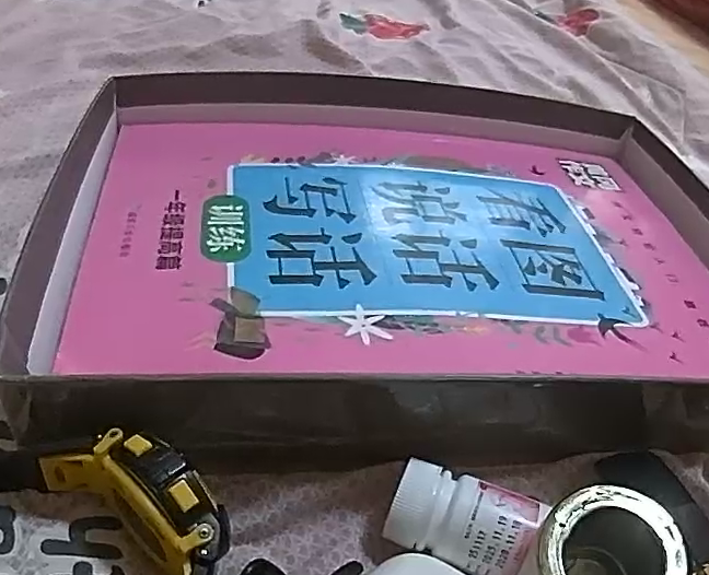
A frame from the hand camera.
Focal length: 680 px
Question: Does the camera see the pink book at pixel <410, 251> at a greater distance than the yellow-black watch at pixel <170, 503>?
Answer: yep

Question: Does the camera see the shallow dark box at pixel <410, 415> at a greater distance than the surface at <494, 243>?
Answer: nope

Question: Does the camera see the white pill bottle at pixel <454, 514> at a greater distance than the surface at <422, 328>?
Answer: nope

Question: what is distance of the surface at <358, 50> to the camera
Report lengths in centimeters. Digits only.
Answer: 47.5

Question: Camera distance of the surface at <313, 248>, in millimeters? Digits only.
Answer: 271

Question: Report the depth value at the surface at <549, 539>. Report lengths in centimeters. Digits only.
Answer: 16.4

